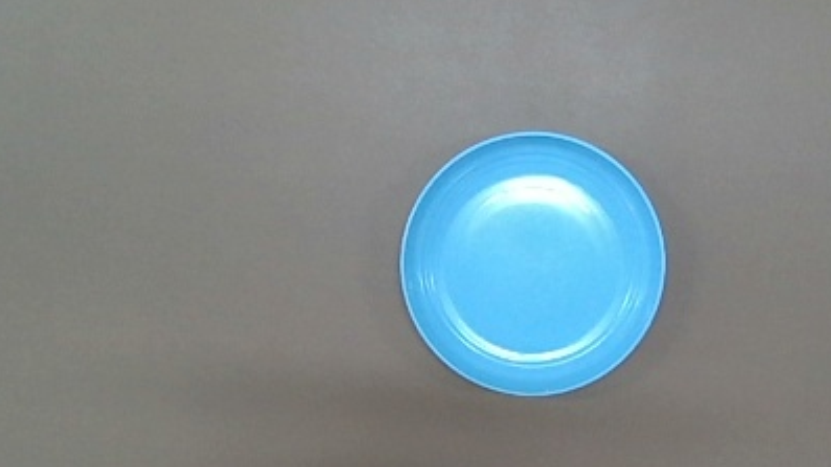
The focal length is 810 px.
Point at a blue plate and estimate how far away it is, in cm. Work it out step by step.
Position in the image: (530, 260)
Opposite edges: (400, 263), (664, 263)
Size in pixels = 664 - 400 = 264 px
Physical size: about 19.7 cm
Distance = focal length * physical size / size in pixels = 810 * 19.7 / 264 = 60.4 cm
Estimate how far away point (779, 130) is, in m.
0.62
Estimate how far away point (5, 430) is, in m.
0.65
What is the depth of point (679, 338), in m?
0.64
